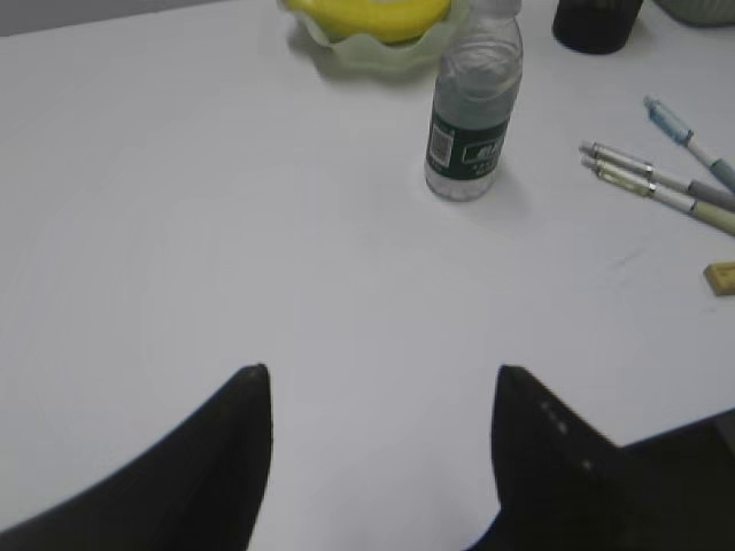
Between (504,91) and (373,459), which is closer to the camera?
(373,459)

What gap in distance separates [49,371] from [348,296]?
0.203 meters

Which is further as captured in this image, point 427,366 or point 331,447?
point 427,366

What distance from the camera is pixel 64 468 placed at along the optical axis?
337mm

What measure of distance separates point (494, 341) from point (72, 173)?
0.371 m

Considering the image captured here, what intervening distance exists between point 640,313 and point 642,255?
0.053 meters

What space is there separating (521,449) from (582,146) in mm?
446

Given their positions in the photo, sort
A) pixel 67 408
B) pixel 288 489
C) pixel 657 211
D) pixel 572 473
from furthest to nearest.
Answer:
pixel 657 211 → pixel 67 408 → pixel 288 489 → pixel 572 473

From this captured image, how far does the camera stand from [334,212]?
454mm

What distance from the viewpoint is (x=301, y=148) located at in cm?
49.8

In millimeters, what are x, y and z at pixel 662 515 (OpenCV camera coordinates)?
(35, 31, 68)

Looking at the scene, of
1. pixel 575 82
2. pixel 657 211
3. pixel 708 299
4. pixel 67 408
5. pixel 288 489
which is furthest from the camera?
pixel 575 82

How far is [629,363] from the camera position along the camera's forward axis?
0.377m

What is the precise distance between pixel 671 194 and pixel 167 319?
398mm

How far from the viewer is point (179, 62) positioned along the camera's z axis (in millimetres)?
571

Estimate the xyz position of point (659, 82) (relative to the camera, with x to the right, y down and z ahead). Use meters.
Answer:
(0.282, -0.167, 0.550)

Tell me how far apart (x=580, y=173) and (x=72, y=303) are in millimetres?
410

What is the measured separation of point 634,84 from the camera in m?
0.548

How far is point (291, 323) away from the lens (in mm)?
394

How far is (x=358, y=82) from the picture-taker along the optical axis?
55.2 cm

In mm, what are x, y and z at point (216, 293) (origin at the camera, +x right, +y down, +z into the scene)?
(-109, 28, 409)

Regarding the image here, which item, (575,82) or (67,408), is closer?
(67,408)

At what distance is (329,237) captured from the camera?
440mm
